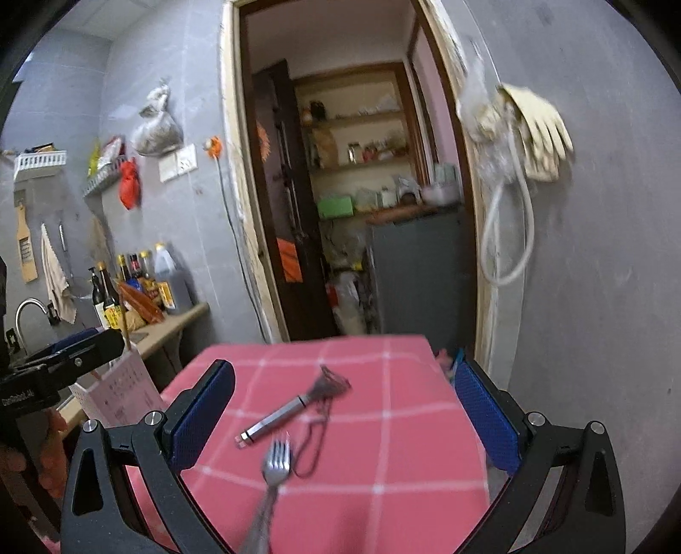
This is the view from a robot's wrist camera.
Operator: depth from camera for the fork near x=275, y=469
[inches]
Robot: Around 9.0 inches.
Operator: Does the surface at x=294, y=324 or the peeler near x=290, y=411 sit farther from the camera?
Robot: The surface at x=294, y=324.
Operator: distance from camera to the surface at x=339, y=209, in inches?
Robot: Around 71.5 inches.
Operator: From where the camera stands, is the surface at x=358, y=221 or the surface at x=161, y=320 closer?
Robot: The surface at x=161, y=320.
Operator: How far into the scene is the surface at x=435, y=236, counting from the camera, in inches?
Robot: Around 41.5 inches.
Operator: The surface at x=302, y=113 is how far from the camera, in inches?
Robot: Around 67.8 inches.
